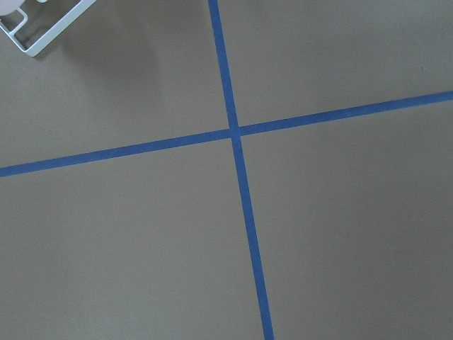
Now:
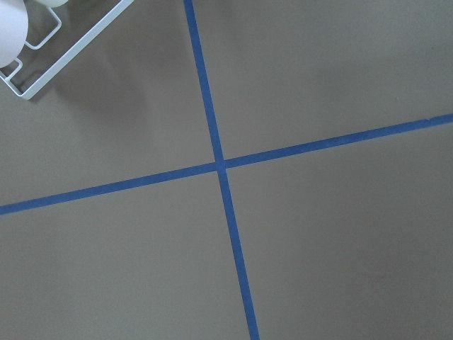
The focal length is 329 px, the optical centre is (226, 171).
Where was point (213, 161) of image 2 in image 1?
[227, 127]
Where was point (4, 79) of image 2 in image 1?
[8, 34]
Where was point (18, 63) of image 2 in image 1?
[22, 16]
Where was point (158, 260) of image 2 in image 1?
[166, 229]
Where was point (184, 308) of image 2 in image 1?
[192, 279]
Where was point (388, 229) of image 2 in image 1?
[407, 204]
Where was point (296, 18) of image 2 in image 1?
out of view
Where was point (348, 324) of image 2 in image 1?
[362, 300]
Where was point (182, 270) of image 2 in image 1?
[192, 240]
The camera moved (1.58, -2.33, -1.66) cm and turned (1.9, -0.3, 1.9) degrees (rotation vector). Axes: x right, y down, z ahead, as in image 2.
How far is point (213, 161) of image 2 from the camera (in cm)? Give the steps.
Same point in image 1: (227, 127)
Lens distortion: small
Without the rotation = (227, 127) rotated by (-1.9, 0.3, -1.9) degrees = (227, 138)
Parallax in y = 138 - 161 = -23 px
Pixels from centre = 138 - 171 = -33 px
Depth = (focal length * move down - pixels from centre * move ahead) / parallax = (329 * (-2.33) - (-33) * (-1.66)) / (-23) = (-766.57 - 54.78) / (-23) = -821.35 / (-23) = 35.7 cm
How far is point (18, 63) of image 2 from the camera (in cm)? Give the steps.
Same point in image 1: (22, 16)
Lens distortion: small
Without the rotation = (22, 16) rotated by (-1.9, 0.3, -1.9) degrees = (23, 36)
Parallax in y = 36 - 63 = -27 px
Pixels from centre = 36 - 171 = -135 px
Depth = (focal length * move down - pixels from centre * move ahead) / parallax = (329 * (-2.33) - (-135) * (-1.66)) / (-27) = (-766.57 - 224.1) / (-27) = -990.67 / (-27) = 36.7 cm
